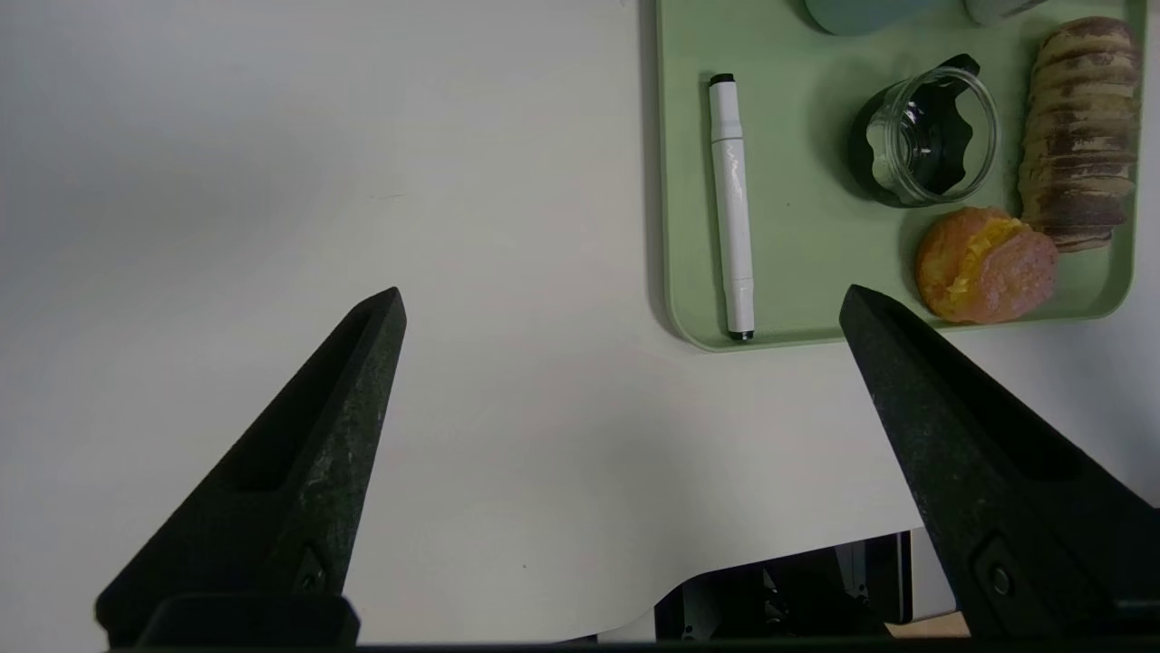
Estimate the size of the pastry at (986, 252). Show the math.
Real size ≈ 7.2 cm
Opposite edges: (986, 209), (986, 323)
Apparent size = 323 - 209 = 114 px
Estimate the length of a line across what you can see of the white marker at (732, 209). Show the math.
Real size ≈ 15.5 cm
Opposite edges: (720, 75), (745, 340)
Apparent size = √((745 - 720)² + (340 - 75)²) = 266 px
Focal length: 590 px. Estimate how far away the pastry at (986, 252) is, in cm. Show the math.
Depth = focal length · real size / apparent size = 590 · 7.2 / 114 = 37.3 cm
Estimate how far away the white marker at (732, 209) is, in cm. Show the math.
Depth = focal length · real size / apparent size = 590 · 15.5 / 266 = 34.4 cm
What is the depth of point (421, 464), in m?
0.322
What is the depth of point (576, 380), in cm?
34.1
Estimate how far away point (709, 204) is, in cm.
35.1
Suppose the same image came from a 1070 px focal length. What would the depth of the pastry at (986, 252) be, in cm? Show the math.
Depth = focal length · real size / apparent size = 1070 · 7.2 / 114 = 67.6 cm
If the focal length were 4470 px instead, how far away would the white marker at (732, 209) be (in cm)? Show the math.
Depth = focal length · real size / apparent size = 4470 · 15.5 / 266 = 260.5 cm
